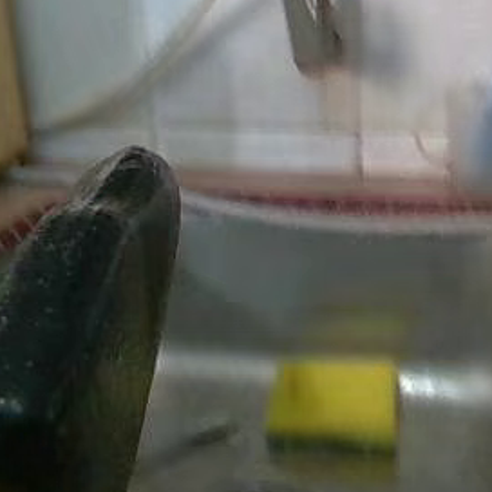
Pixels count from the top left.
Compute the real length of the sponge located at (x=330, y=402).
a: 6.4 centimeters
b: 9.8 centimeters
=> b
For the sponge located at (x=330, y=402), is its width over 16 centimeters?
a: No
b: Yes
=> a
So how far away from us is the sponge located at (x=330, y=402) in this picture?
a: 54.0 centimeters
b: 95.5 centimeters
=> a
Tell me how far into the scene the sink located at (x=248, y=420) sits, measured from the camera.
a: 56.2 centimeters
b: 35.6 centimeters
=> a
